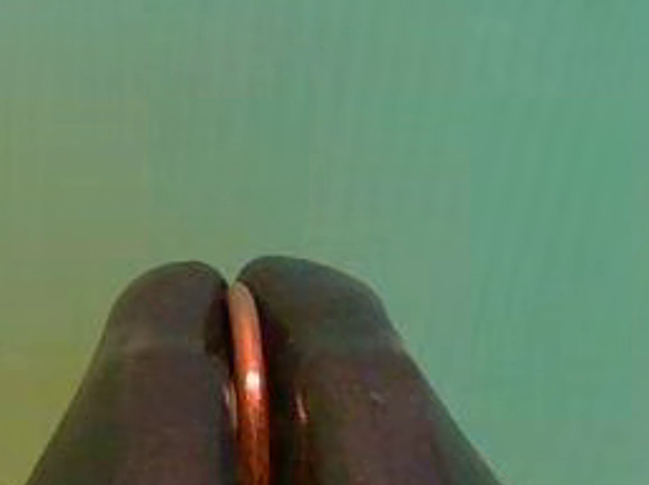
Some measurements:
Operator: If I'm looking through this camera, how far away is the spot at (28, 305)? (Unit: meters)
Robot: That's 0.12 meters.
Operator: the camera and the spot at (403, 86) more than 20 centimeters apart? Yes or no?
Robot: no
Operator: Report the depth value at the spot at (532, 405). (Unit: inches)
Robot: The spot at (532, 405) sits about 5 inches away.
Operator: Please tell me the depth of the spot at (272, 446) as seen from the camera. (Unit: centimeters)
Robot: It's 8 centimeters away.
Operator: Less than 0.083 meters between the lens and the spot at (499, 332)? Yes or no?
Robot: no
